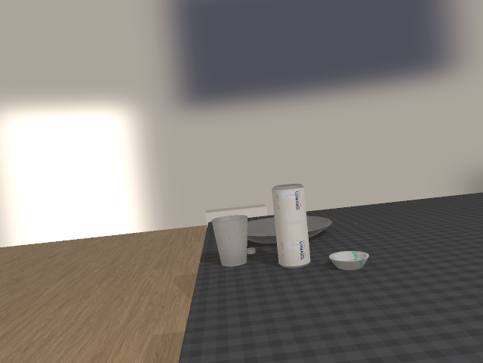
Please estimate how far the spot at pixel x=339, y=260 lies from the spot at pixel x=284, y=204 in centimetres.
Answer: 12.0 centimeters
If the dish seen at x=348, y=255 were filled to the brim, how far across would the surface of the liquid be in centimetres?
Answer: 5.4 centimeters
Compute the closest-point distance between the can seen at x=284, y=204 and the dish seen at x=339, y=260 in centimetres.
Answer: 3.3 centimeters
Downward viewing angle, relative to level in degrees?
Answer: 3 degrees
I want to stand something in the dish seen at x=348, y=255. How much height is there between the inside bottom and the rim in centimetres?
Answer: 1.3 centimeters
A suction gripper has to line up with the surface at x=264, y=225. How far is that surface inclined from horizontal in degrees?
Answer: 30 degrees
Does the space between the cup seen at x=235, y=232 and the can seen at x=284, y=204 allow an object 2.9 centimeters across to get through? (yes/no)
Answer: yes
